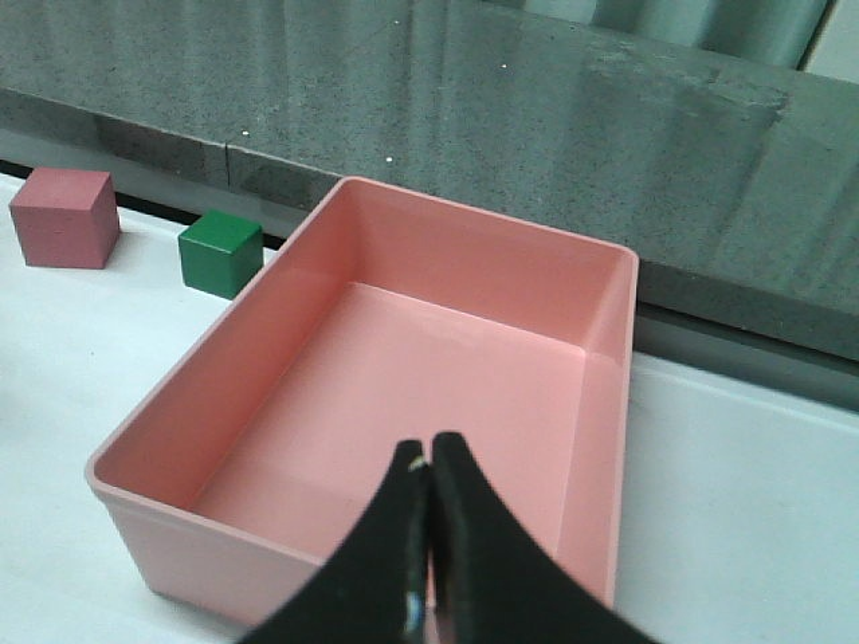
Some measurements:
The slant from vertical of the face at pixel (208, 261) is 0°.
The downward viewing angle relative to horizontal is 40°.
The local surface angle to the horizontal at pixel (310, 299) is 86°.
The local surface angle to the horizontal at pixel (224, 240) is 1°.
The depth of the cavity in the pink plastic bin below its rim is 10 centimeters.
